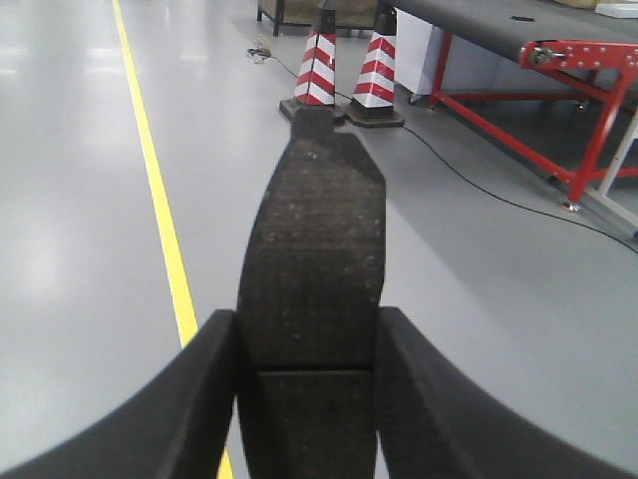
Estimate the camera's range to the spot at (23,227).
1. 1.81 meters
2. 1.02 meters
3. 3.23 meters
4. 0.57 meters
1

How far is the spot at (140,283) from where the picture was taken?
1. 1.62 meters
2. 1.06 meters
1

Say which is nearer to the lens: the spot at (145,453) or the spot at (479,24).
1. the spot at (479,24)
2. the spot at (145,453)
2

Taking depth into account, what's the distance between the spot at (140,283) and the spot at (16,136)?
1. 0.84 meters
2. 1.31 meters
2

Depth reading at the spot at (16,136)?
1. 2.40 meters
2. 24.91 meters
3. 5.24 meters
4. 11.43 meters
1

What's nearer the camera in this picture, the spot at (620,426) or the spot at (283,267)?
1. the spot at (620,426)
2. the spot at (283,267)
2

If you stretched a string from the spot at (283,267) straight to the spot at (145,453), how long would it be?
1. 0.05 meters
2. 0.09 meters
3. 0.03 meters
1

